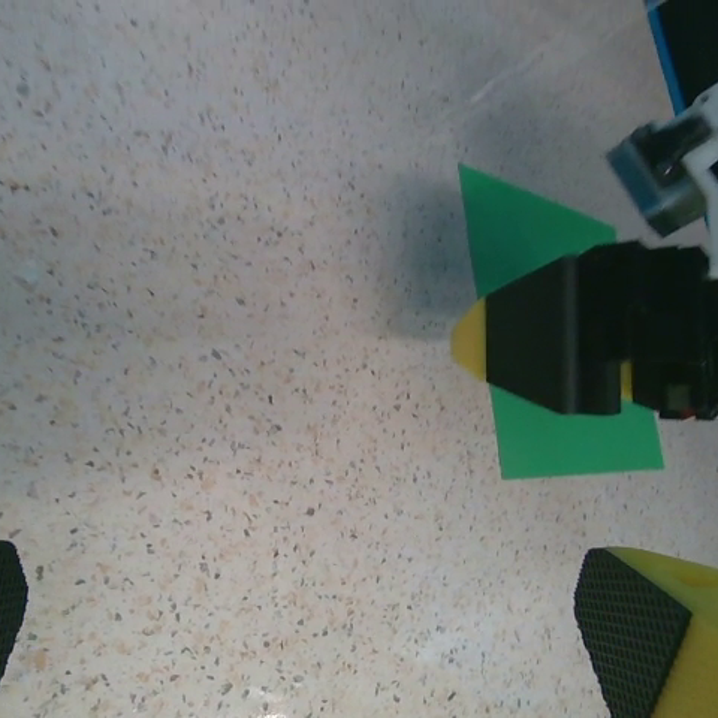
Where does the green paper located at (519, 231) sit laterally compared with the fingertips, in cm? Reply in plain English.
Taken left-right from the claw, the green paper located at (519, 231) is located 14.2 cm right.
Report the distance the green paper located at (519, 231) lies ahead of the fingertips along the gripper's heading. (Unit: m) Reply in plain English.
For the fingertips to be even with the green paper located at (519, 231), the arm must advance 0.310 m.
